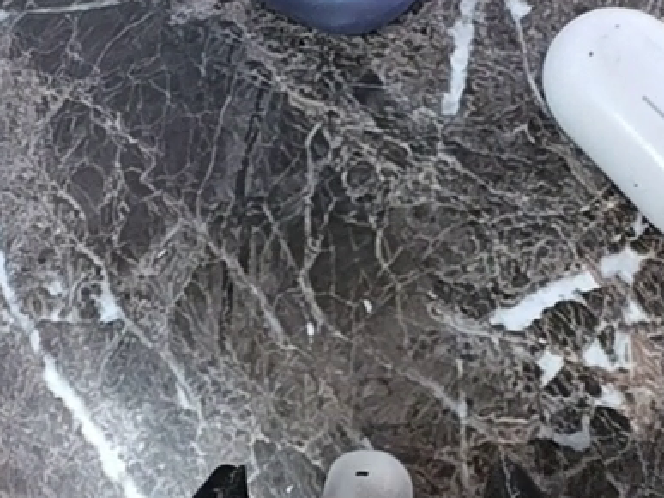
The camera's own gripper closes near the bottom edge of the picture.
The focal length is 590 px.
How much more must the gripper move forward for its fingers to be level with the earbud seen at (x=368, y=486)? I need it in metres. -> 0.009
